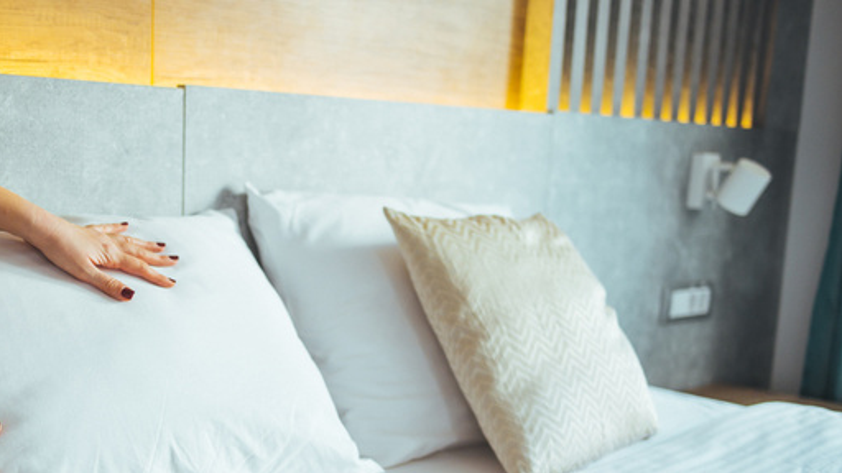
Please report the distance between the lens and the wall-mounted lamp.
2.71 m
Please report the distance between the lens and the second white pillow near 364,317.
1.81 m
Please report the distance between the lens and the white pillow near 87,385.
1.42 m
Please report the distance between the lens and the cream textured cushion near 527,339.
1.72 m
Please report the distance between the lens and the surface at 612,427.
1.75 m
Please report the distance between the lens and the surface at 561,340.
1.74 m
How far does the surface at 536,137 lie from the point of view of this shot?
2.39 m
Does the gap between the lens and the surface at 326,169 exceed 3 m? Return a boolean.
False
